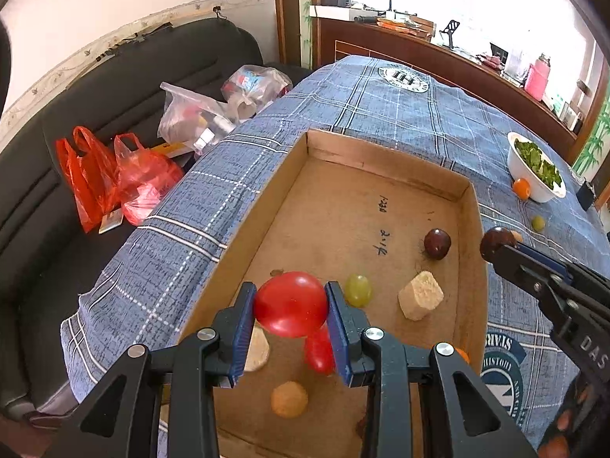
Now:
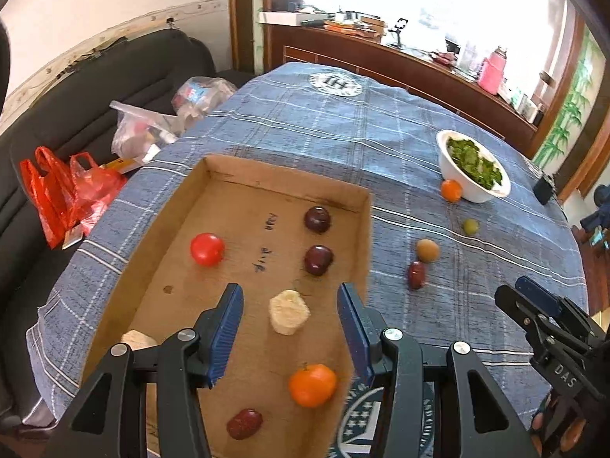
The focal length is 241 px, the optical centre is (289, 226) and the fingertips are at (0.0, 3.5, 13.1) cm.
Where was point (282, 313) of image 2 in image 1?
[422, 294]
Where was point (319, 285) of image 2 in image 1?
[437, 269]
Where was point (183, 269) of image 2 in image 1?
[292, 250]
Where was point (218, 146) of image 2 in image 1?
[311, 124]
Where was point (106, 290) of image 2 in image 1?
[189, 275]
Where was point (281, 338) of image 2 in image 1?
[409, 322]
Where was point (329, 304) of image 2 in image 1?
[451, 287]
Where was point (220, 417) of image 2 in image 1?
[344, 415]
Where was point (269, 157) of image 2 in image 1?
[369, 140]
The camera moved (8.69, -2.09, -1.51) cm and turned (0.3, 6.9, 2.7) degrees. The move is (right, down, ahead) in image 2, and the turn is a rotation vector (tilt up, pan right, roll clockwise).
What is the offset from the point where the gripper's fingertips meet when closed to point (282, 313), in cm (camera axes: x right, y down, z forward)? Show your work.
In image 1: (422, 294)
Lens distortion: too large to triangulate
Depth by eye ~ 18.1 cm
Right of the camera ~ -0.6 cm
Down from the camera ~ 6.8 cm
Offset = (right, down, depth) - fingertips = (-0.6, 6.8, 18.1) - (0.0, 3.5, 13.1) = (-0.6, 3.3, 5.0) cm
Between the fingers? no
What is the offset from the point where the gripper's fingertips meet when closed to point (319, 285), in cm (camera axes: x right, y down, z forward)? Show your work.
In image 1: (437, 269)
Lens distortion: too large to triangulate
Depth by eye ~ 22.3 cm
Right of the camera ~ 2.9 cm
Down from the camera ~ 5.6 cm
Offset = (right, down, depth) - fingertips = (2.9, 5.6, 22.3) - (0.0, 3.5, 13.1) = (2.9, 2.1, 9.2) cm
Between the fingers? no
